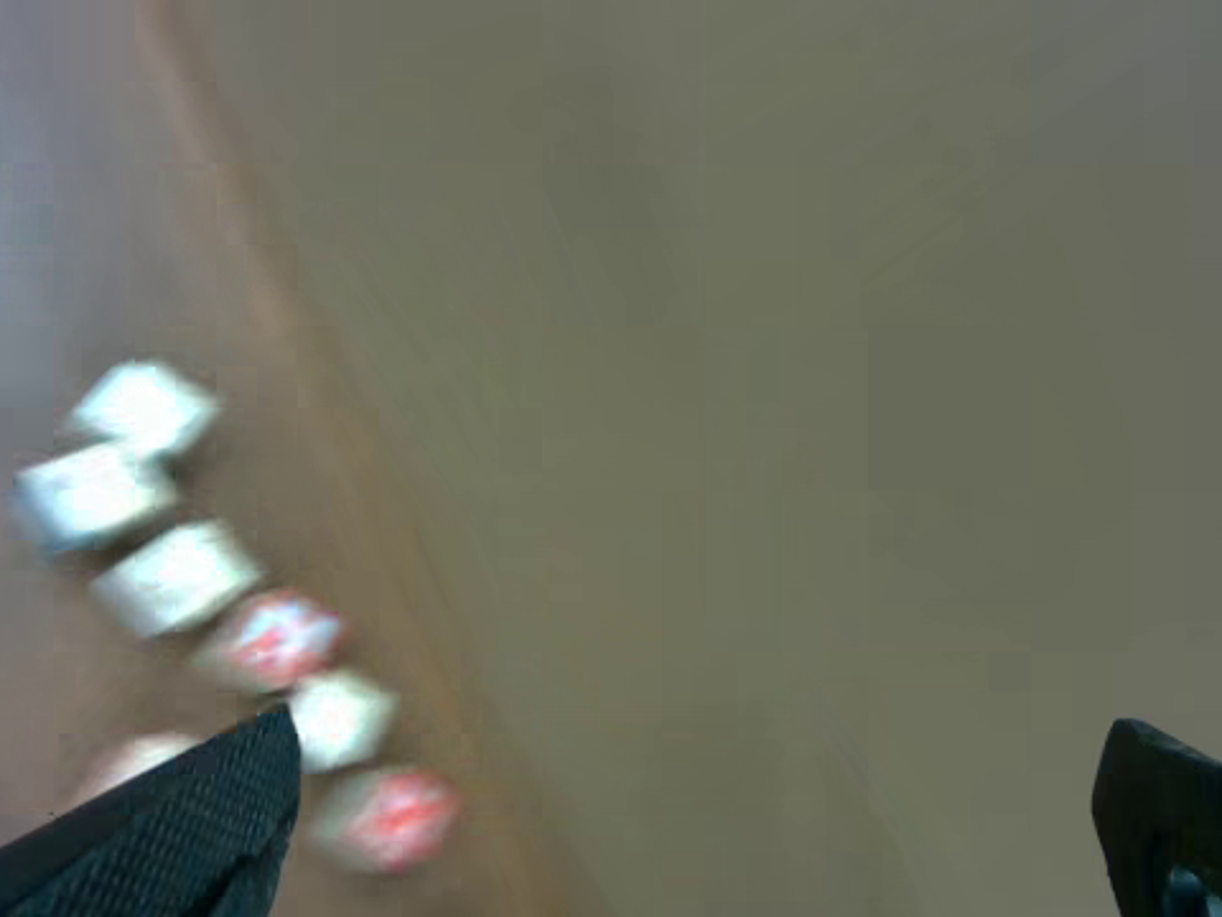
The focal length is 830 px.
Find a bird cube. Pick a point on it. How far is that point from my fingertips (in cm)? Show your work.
Where the fingertips would meet: at (696, 759), depth ≈ 9.5 cm
Bird cube: at (187, 574), depth ≈ 32.0 cm
Forward = object depth - fingertip depth = 32.0 - 9.5 = 22.5 cm
Right of the fingertips ≈ -19.9 cm
Down from the fingertips ≈ 1.2 cm
Straight-line distance = √(forward² + right² + down²) = √(22.5² + (-19.9)² + 1.2²) = 30.1 cm
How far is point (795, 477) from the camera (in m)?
0.30
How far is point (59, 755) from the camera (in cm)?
29.6
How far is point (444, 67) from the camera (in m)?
0.34
